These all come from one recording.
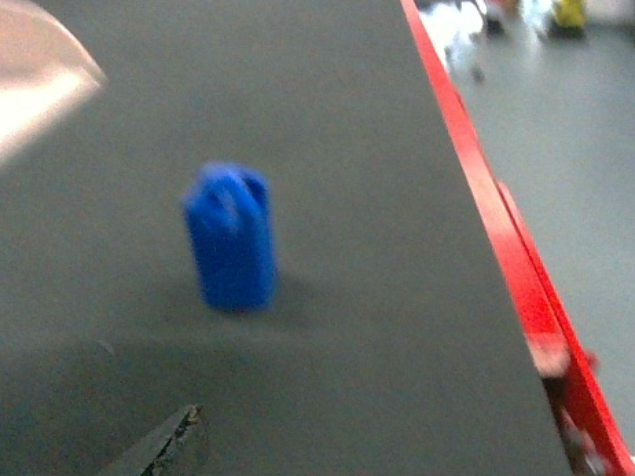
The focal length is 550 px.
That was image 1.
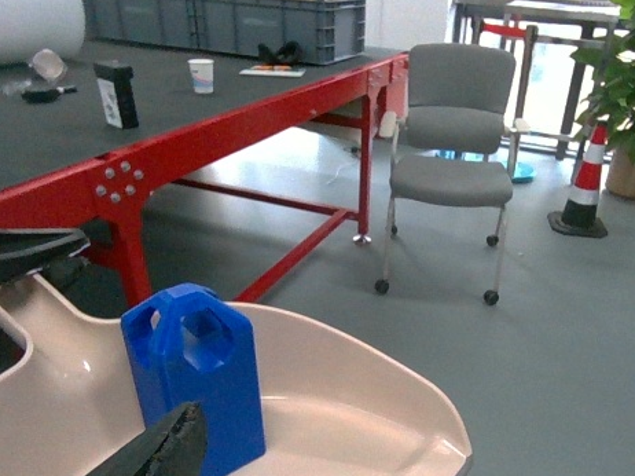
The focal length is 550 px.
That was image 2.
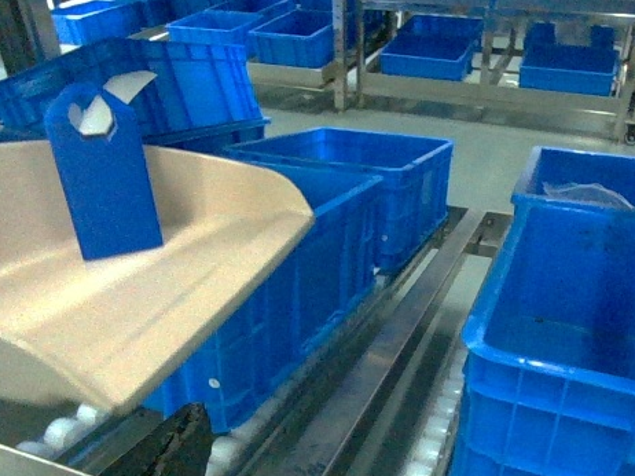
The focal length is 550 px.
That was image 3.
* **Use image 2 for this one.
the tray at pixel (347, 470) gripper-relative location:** Left: 2.9 centimetres, down: 14.4 centimetres and forward: 12.1 centimetres
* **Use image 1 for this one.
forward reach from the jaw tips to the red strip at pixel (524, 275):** 32.6 centimetres
